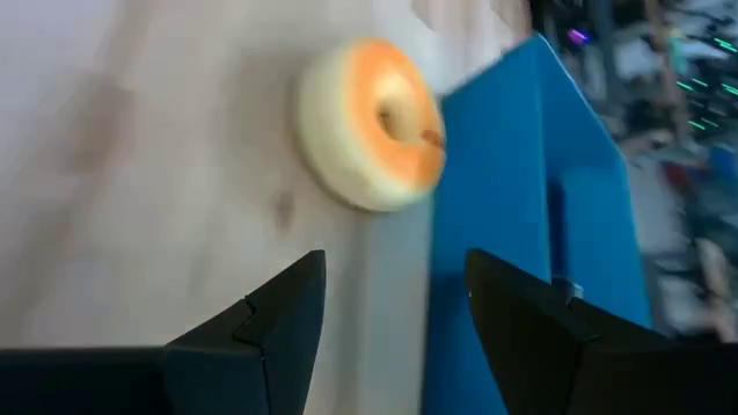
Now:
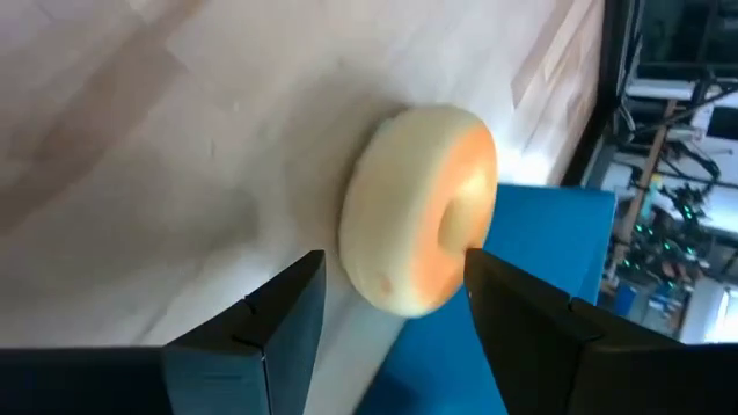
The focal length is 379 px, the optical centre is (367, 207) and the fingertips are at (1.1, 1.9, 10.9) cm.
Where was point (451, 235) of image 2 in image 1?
[401, 129]
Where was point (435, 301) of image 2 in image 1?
[416, 181]
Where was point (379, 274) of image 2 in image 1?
[344, 171]
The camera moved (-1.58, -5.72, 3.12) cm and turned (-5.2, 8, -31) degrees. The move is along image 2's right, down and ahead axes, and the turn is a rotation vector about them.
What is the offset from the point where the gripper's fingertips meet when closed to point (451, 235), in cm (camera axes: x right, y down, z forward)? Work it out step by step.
Same point in image 1: (401, 129)
Lens distortion: small
Without the rotation = (401, 129) rotated by (5.2, -8, 31) degrees = (395, 110)
Parallax in y = 110 − 235 = -125 px
Pixels from centre = 110 − 207 = -97 px
Depth = (focal length × move down − pixels from centre × move ahead) / parallax = (379 × (-5.72) − (-97) × 3.12) / (-125) = (-2167.88 − (-302.64)) / (-125) = -1865.24 / (-125) = 14.9 cm
Right of the camera = (x − centre x) × depth / focal length = (451 − 367) × 14.9 / 379 = 3.3 cm
Down from the camera = (y − centre y) × depth / focal length = (235 − 207) × 14.9 / 379 = 1.1 cm
Offset = (right, down, depth) − fingertips = (3.3, 1.1, 14.9) − (1.1, 1.9, 10.9) = (2.2, -0.8, 4.0) cm
Is that point where the fingertips would close? no
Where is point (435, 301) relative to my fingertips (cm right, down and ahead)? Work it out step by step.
Same point in image 1: (416, 181)
Lens distortion: small
Without the rotation = (416, 181) rotated by (5.2, -8, 31) degrees = (381, 163)
Parallax in y = 163 − 301 = -138 px
Pixels from centre = 163 − 207 = -44 px
Depth = (focal length × move down − pixels from centre × move ahead) / parallax = (379 × (-5.72) − (-44) × 3.12) / (-138) = (-2167.88 − (-137.28)) / (-138) = -2030.6 / (-138) = 14.7 cm
Right of the camera = (x − centre x) × depth / focal length = (435 − 367) × 14.7 / 379 = 2.6 cm
Down from the camera = (y − centre y) × depth / focal length = (301 − 207) × 14.7 / 379 = 3.6 cm
Offset = (right, down, depth) − fingertips = (2.6, 3.6, 14.7) − (1.1, 1.9, 10.9) = (1.5, 1.7, 3.8) cm
Is that point where the fingertips would close? no
